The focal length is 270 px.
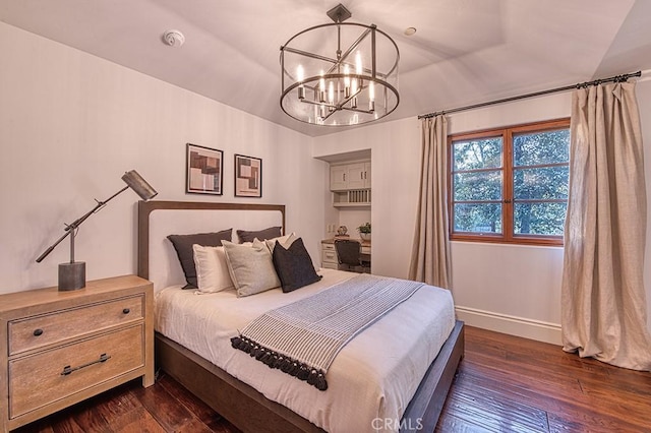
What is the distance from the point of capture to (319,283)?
2.49 m

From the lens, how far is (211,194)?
2.98m

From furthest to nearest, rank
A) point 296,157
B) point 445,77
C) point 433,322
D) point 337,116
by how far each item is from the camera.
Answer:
point 296,157 → point 445,77 → point 337,116 → point 433,322

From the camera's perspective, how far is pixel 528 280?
2822 millimetres

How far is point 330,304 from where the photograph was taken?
187 centimetres

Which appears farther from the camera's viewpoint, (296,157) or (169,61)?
(296,157)

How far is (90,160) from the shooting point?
85.3 inches

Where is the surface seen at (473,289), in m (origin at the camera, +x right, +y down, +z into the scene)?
(1.69, 0.83, 3.12)

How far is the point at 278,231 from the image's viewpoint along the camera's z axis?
133 inches

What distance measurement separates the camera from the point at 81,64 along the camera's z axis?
6.97ft

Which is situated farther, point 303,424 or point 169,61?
point 169,61

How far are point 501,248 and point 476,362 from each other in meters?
1.26

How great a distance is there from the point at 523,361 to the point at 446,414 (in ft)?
3.72

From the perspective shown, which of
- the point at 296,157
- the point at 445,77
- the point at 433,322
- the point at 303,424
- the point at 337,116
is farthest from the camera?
the point at 296,157

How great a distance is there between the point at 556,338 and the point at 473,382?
1.28 metres

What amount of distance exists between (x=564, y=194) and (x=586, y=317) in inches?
45.7

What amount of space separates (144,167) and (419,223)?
295cm

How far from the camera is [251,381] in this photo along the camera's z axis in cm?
149

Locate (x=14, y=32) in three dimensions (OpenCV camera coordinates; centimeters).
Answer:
(-211, -125, 185)

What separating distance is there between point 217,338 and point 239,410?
0.42 meters

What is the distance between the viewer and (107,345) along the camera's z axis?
72.6 inches

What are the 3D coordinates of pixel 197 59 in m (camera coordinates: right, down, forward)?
(-1.12, -1.38, 2.39)

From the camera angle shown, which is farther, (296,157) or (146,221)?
(296,157)
